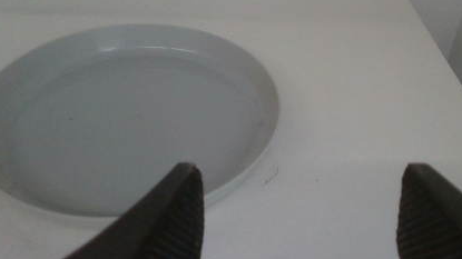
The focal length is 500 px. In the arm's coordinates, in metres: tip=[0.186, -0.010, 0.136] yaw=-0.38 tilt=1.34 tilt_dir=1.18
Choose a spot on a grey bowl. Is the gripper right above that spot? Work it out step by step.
Grey bowl: at (124, 112)
Spot straight below the gripper: below the image
Gap right in the image: about -0.102 m
Gap up in the image: about 0.181 m
Image right, in the arm's axes = (cos(yaw), sin(yaw)) = (cos(-0.38), sin(-0.38)) = (0.929, -0.371)
Image up, in the arm's axes = (-sin(yaw), cos(yaw)) = (0.371, 0.929)
Move = gap right * image right + gap up * image up = -0.102 * (0.929, -0.371) + 0.181 * (0.371, 0.929) = (-0.028, 0.206) m
Target = tip + move = (0.186, -0.010) + (-0.028, 0.206) = (0.158, 0.196) m
Distance to move = sqrt((-0.028)^2 + 0.206^2) = 0.208 m
Lined up (within 0.02 m)? 0.208 >= 0.02, so no
